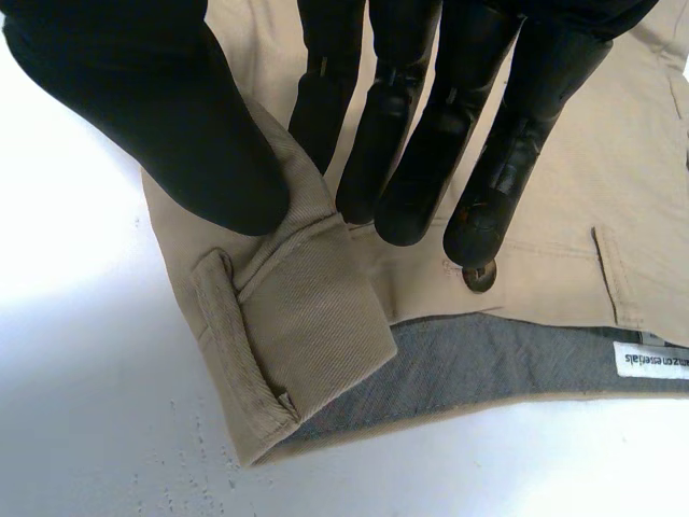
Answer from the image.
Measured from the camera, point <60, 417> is 12.3 centimeters away.
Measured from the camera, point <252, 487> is 13.3 centimeters away.
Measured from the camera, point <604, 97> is 30.5 centimeters away.
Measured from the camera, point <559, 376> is 19.0 centimeters away.
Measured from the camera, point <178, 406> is 13.4 centimeters away.
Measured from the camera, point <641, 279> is 23.7 centimeters away.
